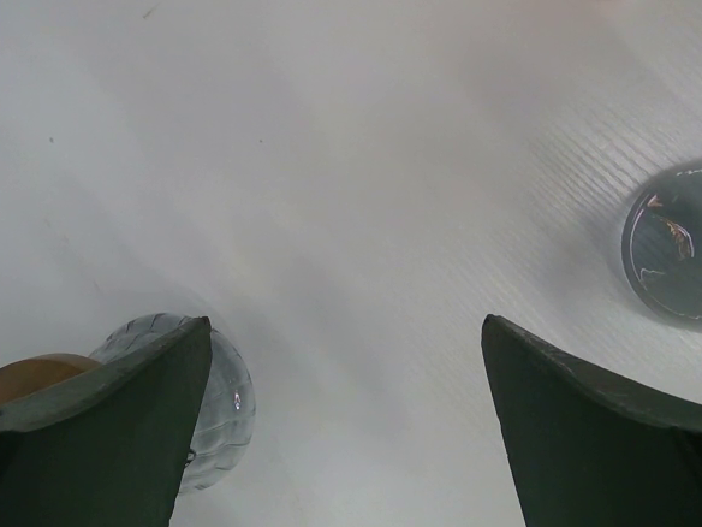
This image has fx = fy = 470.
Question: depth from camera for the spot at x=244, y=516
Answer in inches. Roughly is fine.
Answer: About 12 inches.

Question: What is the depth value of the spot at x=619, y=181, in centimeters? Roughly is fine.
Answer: About 25 centimeters.

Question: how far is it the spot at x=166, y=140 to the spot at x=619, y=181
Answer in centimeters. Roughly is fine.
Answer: About 27 centimeters.

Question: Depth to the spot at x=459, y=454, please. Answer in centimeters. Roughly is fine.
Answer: About 27 centimeters.

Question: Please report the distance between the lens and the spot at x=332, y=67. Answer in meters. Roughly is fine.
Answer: About 0.28 meters.

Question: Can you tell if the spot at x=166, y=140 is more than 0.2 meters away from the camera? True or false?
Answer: True.

